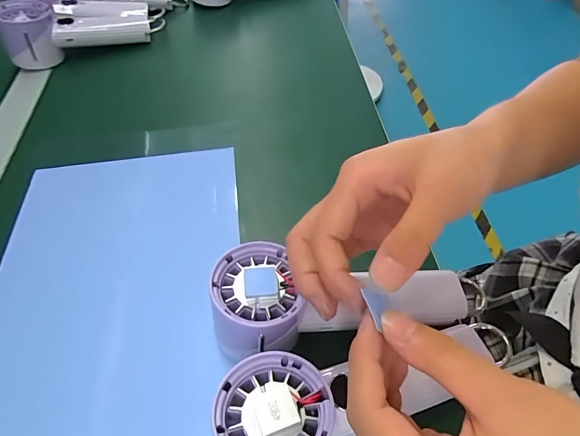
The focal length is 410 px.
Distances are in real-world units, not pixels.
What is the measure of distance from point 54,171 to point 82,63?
8.15 inches

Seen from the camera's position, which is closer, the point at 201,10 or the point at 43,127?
the point at 43,127

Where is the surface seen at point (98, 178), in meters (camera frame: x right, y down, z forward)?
(-0.193, -0.039, 0.437)

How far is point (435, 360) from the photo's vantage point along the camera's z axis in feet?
0.54

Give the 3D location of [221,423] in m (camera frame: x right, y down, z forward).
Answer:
(-0.034, 0.105, 0.209)

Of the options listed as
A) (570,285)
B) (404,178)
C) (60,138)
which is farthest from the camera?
(60,138)

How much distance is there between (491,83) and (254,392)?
245.9 cm

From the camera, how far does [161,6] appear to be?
0.63 m

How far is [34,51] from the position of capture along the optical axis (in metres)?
0.54

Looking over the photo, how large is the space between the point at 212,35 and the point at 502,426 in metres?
0.62

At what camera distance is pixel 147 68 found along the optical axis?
0.56 meters

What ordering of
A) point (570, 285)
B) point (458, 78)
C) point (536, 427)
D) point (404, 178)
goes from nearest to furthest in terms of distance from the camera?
point (536, 427) < point (404, 178) < point (570, 285) < point (458, 78)

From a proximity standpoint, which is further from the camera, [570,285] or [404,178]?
[570,285]

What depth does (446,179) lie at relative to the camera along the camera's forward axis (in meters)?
0.19

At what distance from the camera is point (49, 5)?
554mm

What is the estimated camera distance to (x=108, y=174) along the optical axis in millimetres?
439

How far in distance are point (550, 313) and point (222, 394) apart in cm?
29.1

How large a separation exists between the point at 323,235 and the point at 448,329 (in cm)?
13.5

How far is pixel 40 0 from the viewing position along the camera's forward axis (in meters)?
0.56

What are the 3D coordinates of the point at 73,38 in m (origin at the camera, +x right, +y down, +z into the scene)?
(-0.275, -0.228, 0.562)

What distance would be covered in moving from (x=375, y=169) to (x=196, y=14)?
57.4 cm

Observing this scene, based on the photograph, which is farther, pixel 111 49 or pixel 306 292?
pixel 111 49

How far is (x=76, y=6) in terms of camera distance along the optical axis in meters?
0.59
